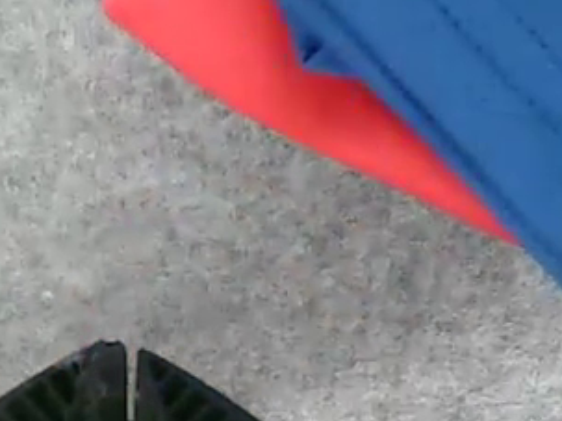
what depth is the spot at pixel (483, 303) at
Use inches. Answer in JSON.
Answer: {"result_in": 8.4}
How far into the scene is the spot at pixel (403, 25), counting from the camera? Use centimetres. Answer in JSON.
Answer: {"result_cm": 12.1}
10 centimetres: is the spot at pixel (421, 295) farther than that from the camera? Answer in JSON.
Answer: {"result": true}
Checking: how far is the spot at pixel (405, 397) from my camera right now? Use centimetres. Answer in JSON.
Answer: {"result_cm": 23.0}
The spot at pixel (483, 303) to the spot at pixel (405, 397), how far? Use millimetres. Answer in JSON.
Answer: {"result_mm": 37}
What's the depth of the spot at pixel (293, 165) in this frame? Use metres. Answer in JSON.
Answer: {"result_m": 0.191}
